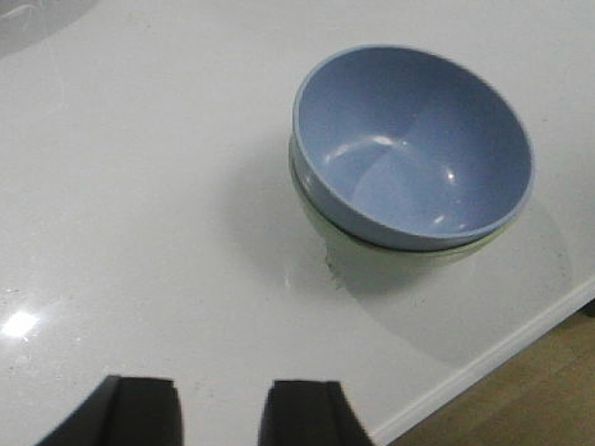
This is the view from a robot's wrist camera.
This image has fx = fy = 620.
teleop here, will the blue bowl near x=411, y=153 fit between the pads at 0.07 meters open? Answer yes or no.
no
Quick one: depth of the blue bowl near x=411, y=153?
0.40 meters
